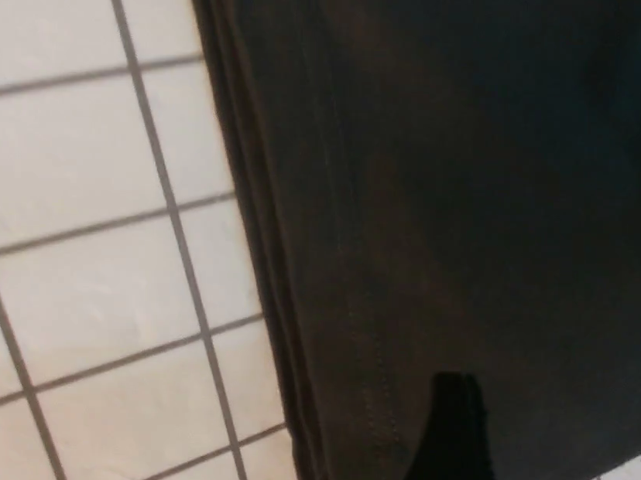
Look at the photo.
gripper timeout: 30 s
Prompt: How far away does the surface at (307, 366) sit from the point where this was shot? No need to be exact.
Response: The surface at (307, 366) appears at a camera distance of 220 mm.

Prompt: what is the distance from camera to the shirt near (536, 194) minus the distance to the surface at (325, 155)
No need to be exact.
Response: The depth gap between the surface at (325, 155) and the farther shirt near (536, 194) is 31 mm.

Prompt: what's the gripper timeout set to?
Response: 30 s

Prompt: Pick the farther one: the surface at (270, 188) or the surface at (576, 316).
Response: Measured from the camera, the farther of the surface at (270, 188) and the surface at (576, 316) is the surface at (576, 316).

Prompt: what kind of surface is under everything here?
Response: white surface with grey grid lines

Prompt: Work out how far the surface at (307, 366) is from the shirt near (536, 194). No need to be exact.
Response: The distance from the surface at (307, 366) to the shirt near (536, 194) is 98 mm.

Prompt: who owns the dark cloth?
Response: can't tell from the photo

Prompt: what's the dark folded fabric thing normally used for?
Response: probably worn as clothing, not certain

